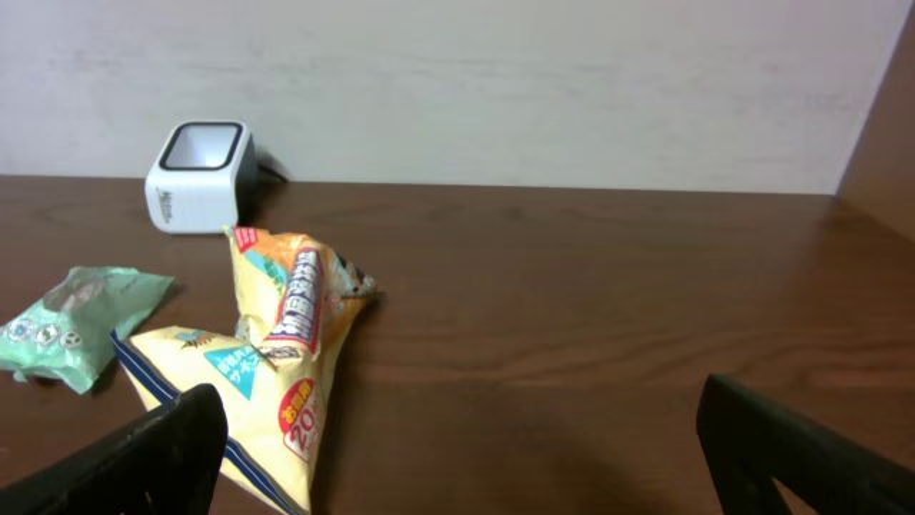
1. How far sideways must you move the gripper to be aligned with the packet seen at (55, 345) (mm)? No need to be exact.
left by 252
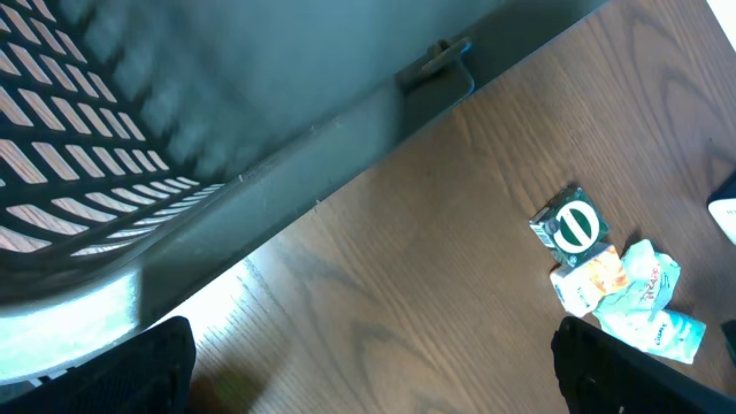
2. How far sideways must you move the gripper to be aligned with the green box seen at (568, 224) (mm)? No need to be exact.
right by 212
